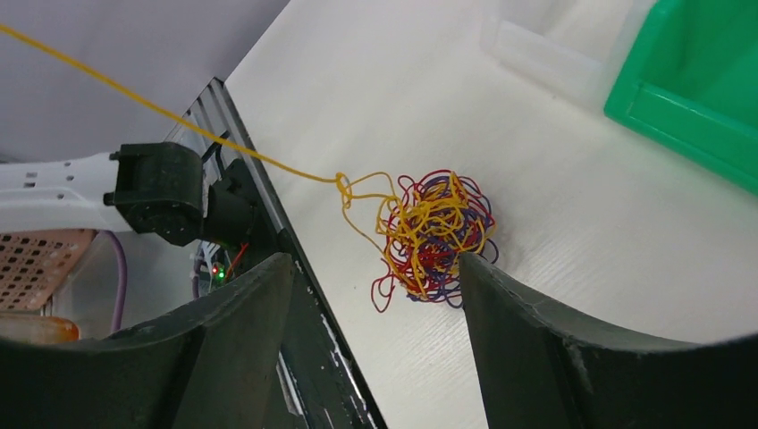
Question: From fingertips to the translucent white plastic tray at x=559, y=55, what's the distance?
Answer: 8.6 inches

